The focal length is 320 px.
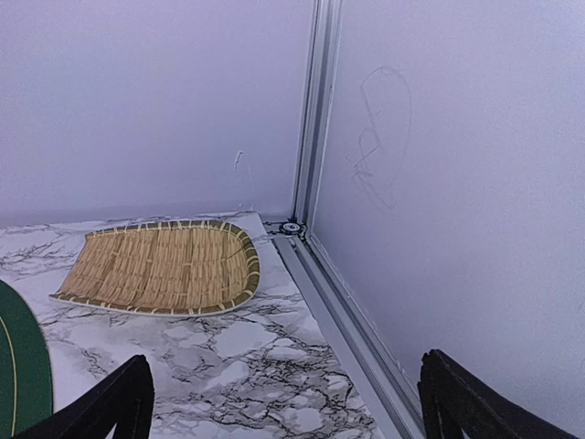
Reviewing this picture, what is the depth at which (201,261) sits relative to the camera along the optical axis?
353 mm

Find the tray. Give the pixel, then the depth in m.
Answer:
(164, 264), 0.342 m

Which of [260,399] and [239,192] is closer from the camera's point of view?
[260,399]

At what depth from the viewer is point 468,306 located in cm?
21.6

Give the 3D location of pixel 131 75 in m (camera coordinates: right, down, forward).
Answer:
(-0.208, -0.191, 0.362)

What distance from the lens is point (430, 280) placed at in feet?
0.855

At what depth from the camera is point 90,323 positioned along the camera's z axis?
255 millimetres

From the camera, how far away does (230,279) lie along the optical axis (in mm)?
321

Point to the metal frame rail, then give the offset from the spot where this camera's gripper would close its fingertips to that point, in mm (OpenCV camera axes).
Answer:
(342, 302), offset (66, 48, 265)

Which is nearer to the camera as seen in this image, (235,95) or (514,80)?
(514,80)

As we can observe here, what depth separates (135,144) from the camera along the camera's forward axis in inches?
16.07

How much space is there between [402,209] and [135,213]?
384 mm

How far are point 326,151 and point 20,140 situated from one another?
1.521 feet

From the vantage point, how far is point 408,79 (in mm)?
265

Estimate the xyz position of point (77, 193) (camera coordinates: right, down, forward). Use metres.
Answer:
(-0.319, -0.036, 0.411)

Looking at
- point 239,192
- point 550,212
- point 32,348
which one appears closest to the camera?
point 550,212

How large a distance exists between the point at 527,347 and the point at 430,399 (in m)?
0.143

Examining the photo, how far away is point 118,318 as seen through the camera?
0.269 metres

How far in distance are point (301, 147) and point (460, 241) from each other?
0.297 m
